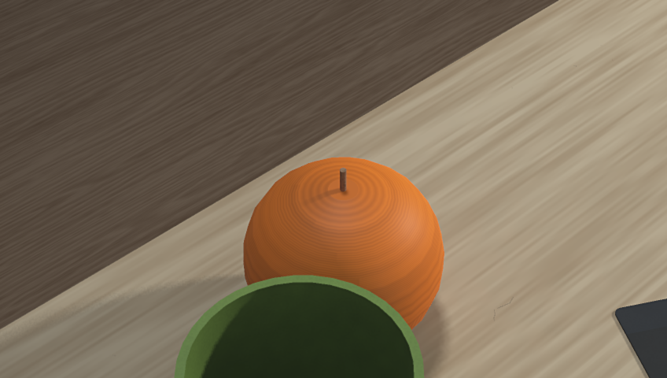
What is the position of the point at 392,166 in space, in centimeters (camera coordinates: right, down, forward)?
(2.9, -1.1, 53.1)

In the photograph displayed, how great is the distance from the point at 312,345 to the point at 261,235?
0.198ft

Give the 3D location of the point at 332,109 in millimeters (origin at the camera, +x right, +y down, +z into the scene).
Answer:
(-2, -129, 1762)

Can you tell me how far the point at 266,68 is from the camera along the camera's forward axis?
6.043 ft

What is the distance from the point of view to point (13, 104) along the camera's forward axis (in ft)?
5.84

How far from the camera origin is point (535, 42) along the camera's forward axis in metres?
0.60

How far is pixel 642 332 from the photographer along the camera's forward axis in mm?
455

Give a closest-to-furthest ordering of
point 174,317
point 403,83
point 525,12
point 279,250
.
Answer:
point 279,250 → point 174,317 → point 403,83 → point 525,12

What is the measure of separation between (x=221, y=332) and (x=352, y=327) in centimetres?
4.4

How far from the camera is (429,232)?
0.42 meters

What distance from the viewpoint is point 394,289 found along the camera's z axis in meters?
0.40

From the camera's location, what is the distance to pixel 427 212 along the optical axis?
0.42m

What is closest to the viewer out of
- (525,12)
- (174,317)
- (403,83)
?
(174,317)

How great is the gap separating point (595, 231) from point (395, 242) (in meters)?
0.14

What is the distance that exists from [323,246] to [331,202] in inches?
0.71

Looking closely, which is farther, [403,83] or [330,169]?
[403,83]

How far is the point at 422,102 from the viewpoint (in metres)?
0.57

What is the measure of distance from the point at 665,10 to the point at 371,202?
0.30 metres

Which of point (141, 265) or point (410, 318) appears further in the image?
point (141, 265)

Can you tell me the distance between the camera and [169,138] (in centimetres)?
171.5

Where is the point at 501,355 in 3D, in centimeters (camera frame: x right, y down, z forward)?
(7.0, 6.9, 44.8)

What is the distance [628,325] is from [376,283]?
126 mm
